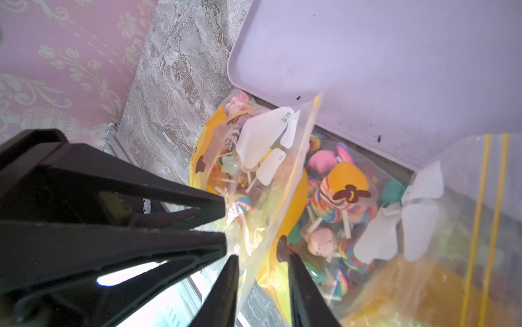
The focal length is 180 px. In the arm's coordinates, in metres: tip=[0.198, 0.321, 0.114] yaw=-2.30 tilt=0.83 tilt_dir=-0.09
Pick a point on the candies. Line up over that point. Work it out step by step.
Candies: at (328, 204)
Going straight down, the gripper lands at: (303, 241)
Offset right in the picture ≈ 0.021 m
Offset up in the picture ≈ 0.028 m
Picture right, in the arm's axes = (cos(yaw), sin(yaw)) = (cos(-2.30), sin(-2.30)) = (-0.666, -0.746)
Picture up, in the arm's axes = (-sin(yaw), cos(yaw)) = (0.746, -0.666)
Move = offset right × picture right + offset up × picture up = 0.021 × (-0.666, -0.746) + 0.028 × (0.746, -0.666) = (0.007, -0.034) m
Goal = tip + move = (0.198, 0.321) + (0.007, -0.034) = (0.205, 0.287) m
Distance to move = √(0.007² + (-0.034)²) = 0.035 m
Lined up to begin with (within 0.02 m)? 0.035 ≥ 0.02, so no
